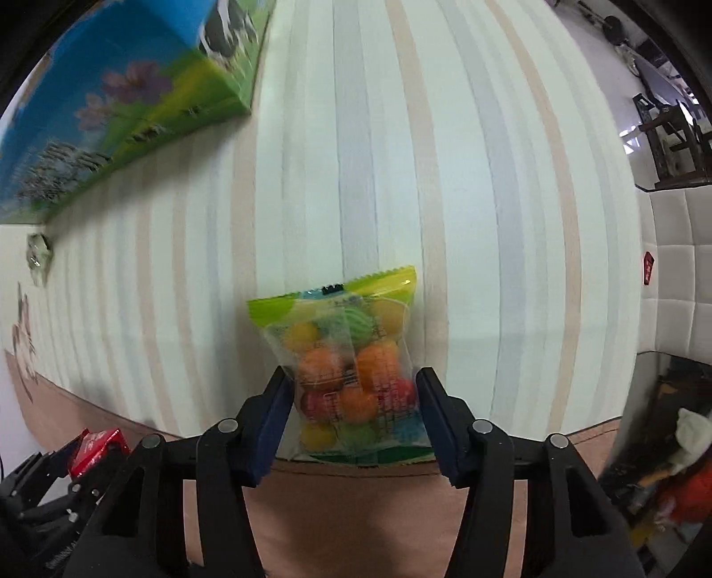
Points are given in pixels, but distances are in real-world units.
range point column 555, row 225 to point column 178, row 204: 20.9 cm
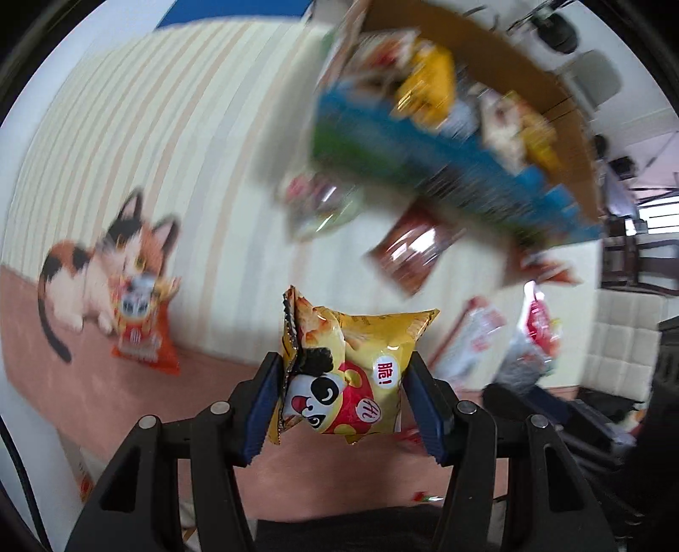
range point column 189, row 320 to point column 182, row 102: 26.2 cm
